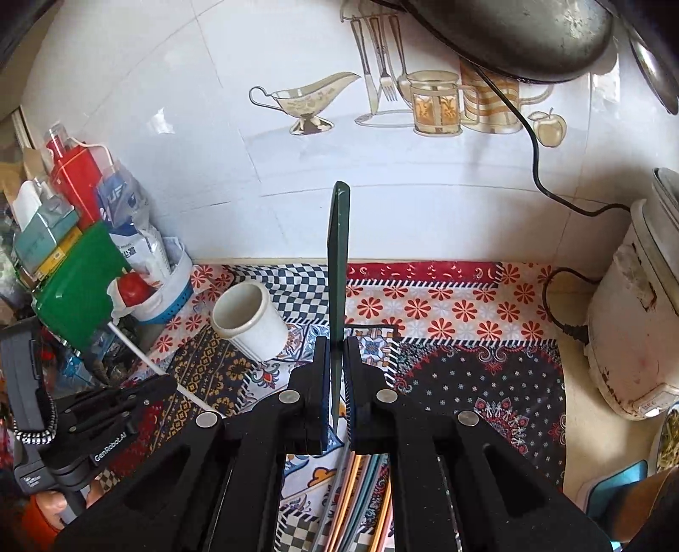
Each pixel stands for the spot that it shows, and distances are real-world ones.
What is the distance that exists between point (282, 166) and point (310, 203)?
6.7 cm

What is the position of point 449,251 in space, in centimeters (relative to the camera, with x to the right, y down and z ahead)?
(17.1, -4.3, 35.4)

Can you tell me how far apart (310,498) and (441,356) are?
9.78 inches

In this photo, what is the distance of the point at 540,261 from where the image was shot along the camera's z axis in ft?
1.00

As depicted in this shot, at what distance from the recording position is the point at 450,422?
66mm

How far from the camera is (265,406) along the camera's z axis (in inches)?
2.87

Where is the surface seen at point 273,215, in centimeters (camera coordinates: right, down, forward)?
(-9.1, -10.1, 39.3)

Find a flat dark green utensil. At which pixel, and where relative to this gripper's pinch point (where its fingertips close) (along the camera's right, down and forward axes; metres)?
(338, 263), offset (0.001, -0.042, -0.038)

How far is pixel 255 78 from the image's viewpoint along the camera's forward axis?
22.9cm

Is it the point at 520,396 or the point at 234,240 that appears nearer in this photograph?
the point at 520,396

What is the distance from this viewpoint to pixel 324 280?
452mm

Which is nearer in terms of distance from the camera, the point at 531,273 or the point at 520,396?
the point at 520,396

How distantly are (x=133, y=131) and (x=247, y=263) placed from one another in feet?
1.14

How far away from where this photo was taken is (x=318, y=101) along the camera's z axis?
0.797 feet

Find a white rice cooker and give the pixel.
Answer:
(637,323)

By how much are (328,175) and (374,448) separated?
1.028 ft

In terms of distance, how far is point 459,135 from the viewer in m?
0.23

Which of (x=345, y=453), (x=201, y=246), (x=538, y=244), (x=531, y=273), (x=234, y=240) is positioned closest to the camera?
(x=345, y=453)

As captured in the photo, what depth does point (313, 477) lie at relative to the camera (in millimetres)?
249
